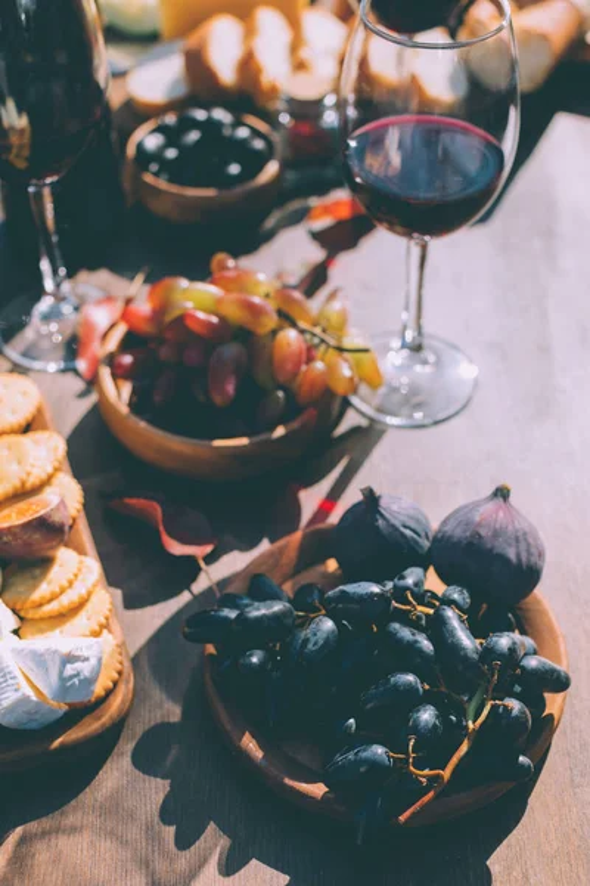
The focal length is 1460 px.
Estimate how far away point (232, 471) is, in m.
0.866
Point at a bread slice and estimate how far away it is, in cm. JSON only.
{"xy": [266, 56], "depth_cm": 117.9}
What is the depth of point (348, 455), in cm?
91.2
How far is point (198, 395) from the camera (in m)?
0.876
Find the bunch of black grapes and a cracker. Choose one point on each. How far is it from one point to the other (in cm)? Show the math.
Bunch of black grapes: at (385, 682), depth ~ 68.9 cm
Cracker: at (74, 619), depth ~ 75.1 cm
Offset across the image ~ 15.7 cm
Depth offset = 75.1 - 68.9 = 6.2 cm
Distance = sqrt(offset across the image**2 + depth offset**2) = sqrt(15.7**2 + 6.2**2) = 16.9 cm
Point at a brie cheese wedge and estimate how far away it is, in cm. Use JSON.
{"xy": [61, 665], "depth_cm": 70.9}
